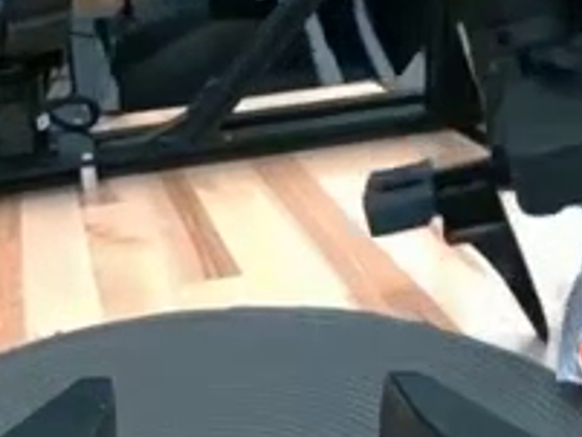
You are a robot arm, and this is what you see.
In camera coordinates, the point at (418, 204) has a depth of 45 cm.
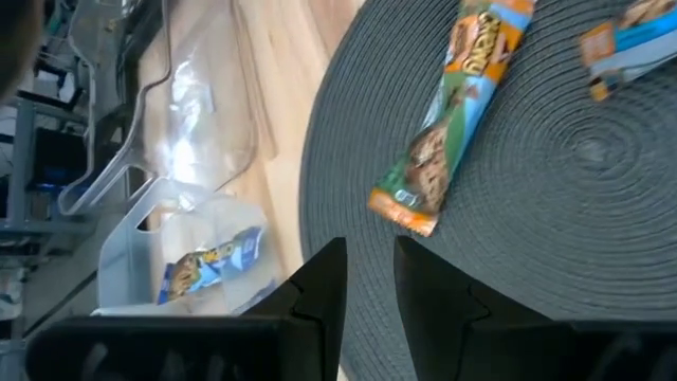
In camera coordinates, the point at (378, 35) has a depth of 25 cm.
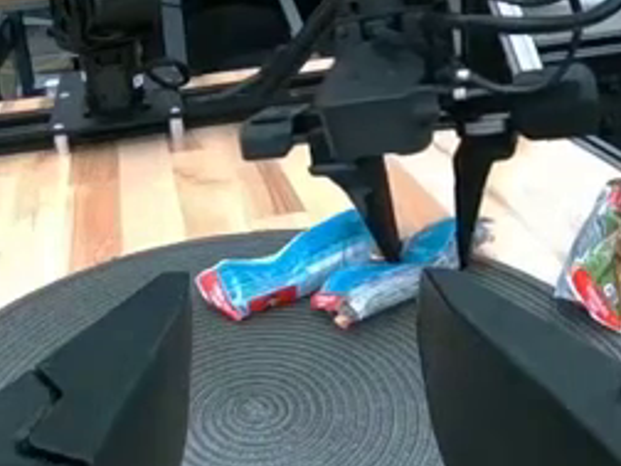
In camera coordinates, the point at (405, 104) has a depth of 36 cm.
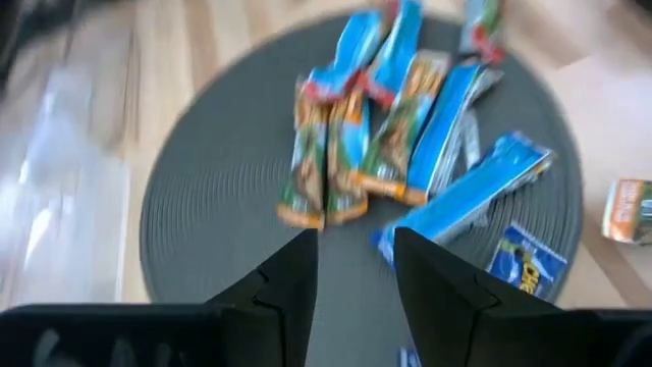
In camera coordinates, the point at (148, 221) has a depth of 32 cm.
